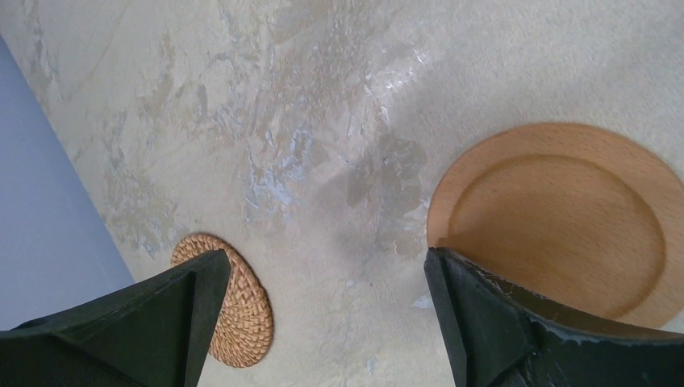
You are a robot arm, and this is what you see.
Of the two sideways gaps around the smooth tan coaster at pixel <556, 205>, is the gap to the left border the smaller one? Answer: No
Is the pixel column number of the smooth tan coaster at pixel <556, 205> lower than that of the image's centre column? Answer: No
